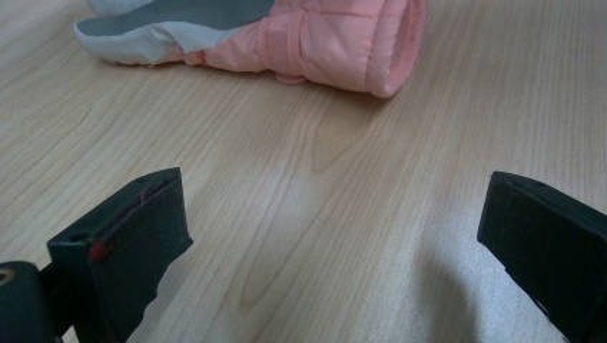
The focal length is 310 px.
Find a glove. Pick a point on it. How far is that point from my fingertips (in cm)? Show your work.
Where the fingertips would meet: pixel (330, 192), depth ≈ 11.4 cm
Glove: pixel (340, 43), depth ≈ 13.0 cm
Forward = object depth − fingertip depth = 13.0 − 11.4 = 1.6 cm
Right of the fingertips ≈ 0.6 cm
Down from the fingertips ≈ -6.1 cm
Total distance = √(forward² + right² + down²) = √(1.6² + 0.6² + (-6.1)²) = 6.3 cm
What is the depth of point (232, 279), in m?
0.111
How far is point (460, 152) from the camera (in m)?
0.132
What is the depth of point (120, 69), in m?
0.186
